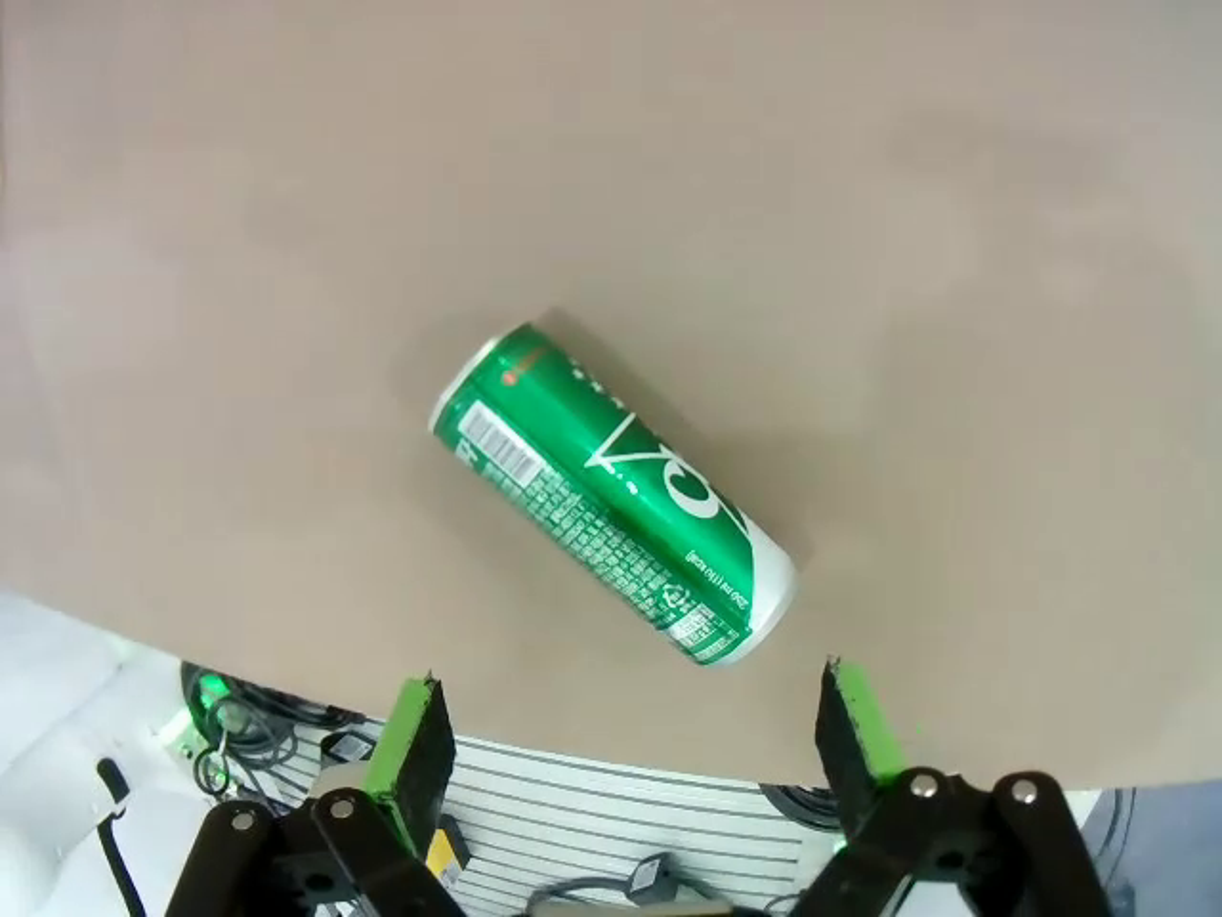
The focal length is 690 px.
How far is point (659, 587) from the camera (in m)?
0.227
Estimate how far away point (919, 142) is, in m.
0.197
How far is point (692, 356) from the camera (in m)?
0.249
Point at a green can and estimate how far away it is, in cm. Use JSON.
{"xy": [524, 415], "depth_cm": 22.3}
